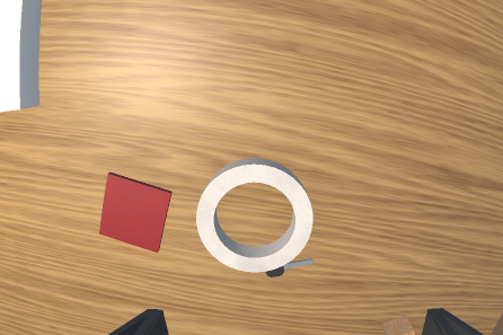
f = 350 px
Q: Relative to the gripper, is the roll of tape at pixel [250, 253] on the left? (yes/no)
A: Yes
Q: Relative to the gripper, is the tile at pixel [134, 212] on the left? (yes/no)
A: Yes
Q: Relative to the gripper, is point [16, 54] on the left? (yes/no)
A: Yes
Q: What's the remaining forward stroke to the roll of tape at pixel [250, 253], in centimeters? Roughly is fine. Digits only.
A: 23
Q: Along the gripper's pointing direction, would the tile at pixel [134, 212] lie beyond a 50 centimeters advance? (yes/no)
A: No
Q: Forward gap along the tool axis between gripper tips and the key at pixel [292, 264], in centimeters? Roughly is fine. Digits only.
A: 24
